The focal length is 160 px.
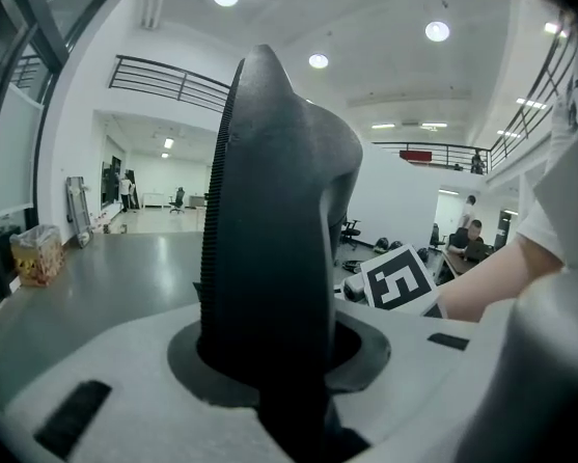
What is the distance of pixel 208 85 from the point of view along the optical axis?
2.521m

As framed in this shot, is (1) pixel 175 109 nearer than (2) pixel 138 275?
No

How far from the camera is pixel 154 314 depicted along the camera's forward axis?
994 mm

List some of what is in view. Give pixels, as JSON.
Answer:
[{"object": "nozzle", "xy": [276, 243]}]

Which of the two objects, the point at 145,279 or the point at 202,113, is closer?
the point at 145,279

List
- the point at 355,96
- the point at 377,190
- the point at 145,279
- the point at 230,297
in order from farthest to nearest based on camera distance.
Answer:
the point at 355,96 > the point at 377,190 > the point at 145,279 > the point at 230,297

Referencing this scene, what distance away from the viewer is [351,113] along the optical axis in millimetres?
6569

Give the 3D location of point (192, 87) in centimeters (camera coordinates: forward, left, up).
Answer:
(231.2, 214.8, 325.0)

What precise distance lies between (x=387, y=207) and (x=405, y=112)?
211.34 inches

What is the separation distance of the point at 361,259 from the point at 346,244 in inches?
45.02

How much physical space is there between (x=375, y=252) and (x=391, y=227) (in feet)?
2.793

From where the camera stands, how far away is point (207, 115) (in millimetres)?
2695

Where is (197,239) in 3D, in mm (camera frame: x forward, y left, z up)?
(2984, 1909, -190)

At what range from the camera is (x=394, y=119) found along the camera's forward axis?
595.9 centimetres

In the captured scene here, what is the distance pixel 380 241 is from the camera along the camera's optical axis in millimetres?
4029

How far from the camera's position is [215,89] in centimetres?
265.2

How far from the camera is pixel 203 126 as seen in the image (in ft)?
8.958

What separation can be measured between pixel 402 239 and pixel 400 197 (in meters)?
1.121
